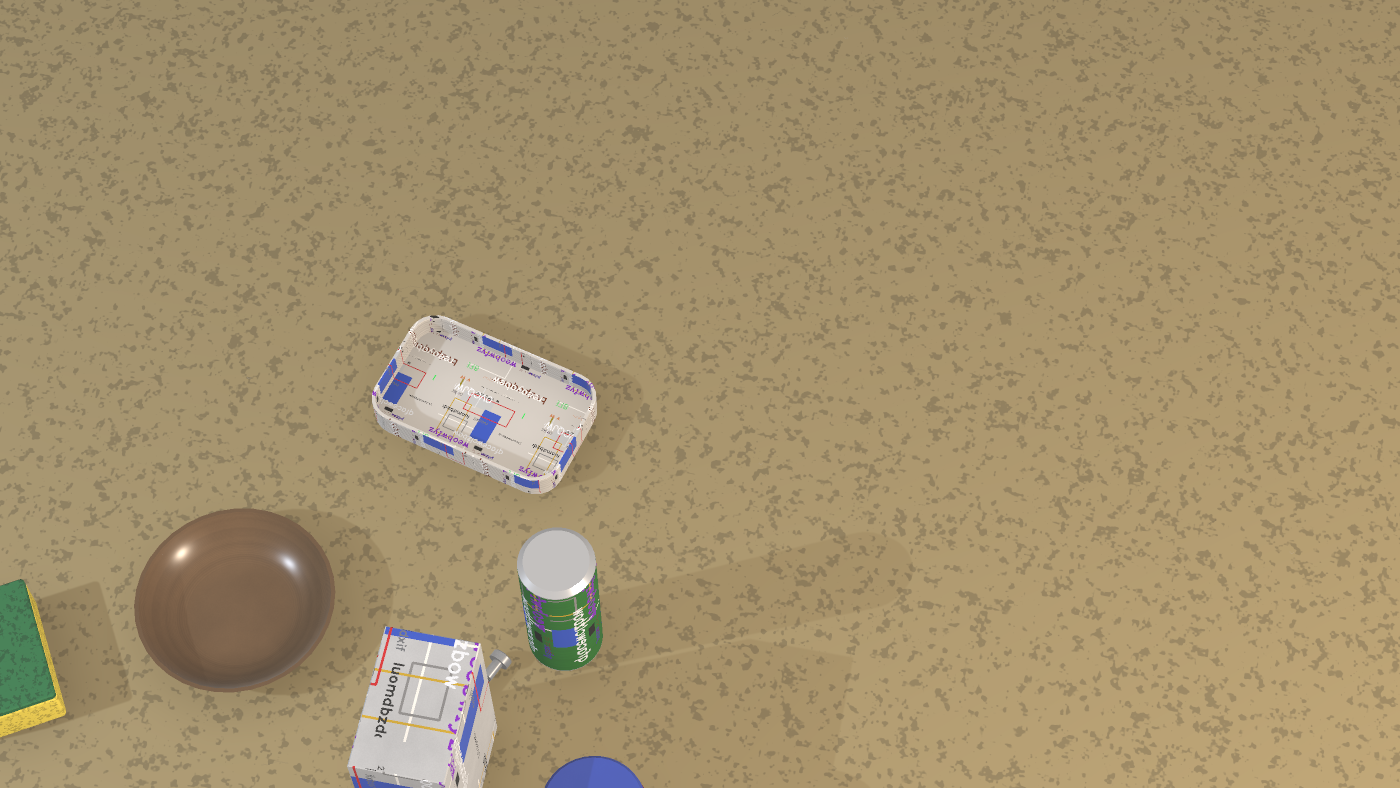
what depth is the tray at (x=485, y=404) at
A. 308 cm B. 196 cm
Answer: B. 196 cm
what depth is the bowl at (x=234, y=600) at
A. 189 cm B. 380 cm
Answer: A. 189 cm
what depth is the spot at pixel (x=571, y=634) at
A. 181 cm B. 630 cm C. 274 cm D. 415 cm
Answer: A. 181 cm
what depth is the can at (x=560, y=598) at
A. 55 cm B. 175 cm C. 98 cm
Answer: B. 175 cm
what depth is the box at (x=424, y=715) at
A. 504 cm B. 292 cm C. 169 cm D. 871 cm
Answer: C. 169 cm
